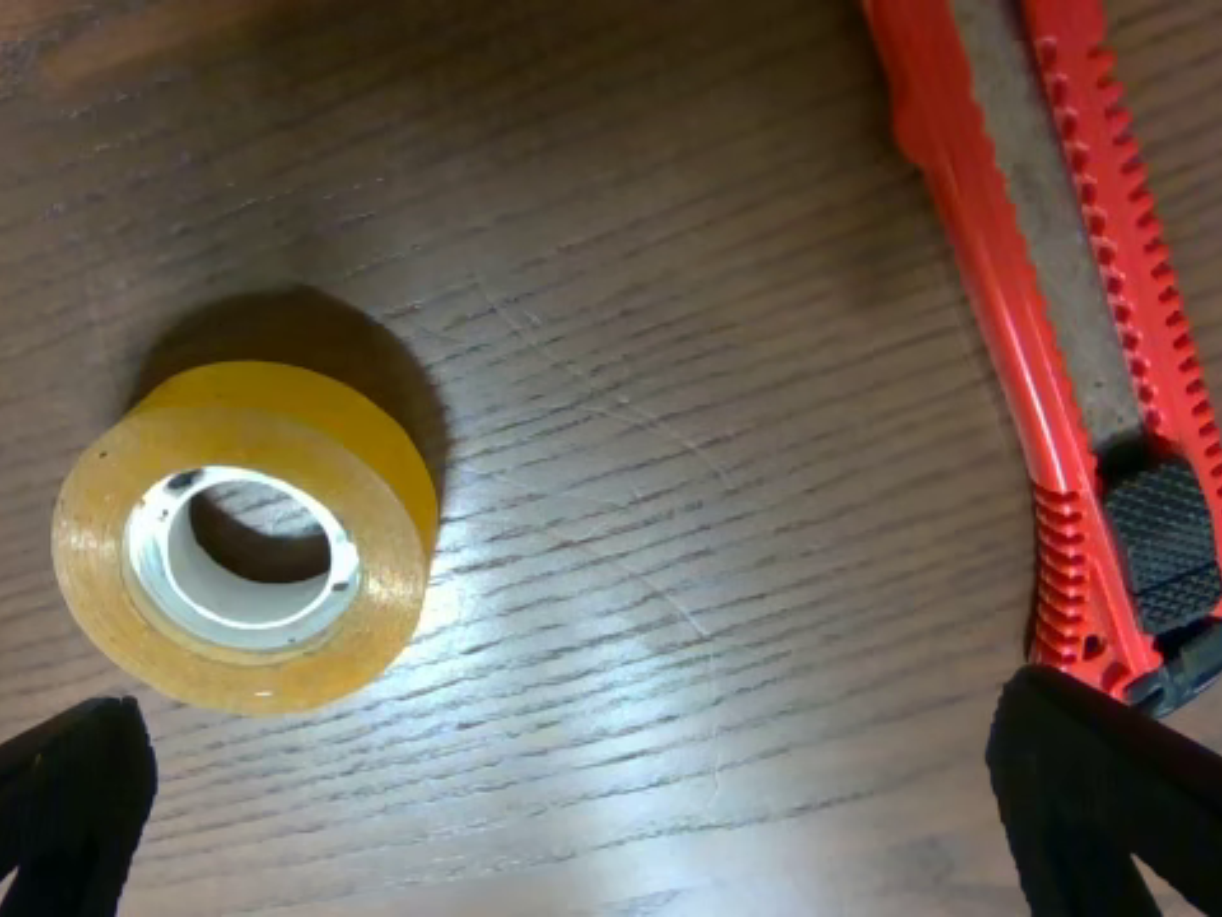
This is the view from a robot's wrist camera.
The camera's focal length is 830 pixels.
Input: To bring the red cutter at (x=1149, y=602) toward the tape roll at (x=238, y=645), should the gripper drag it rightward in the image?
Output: no
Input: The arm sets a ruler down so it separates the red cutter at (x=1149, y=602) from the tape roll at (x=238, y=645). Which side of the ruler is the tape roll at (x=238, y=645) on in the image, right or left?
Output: left
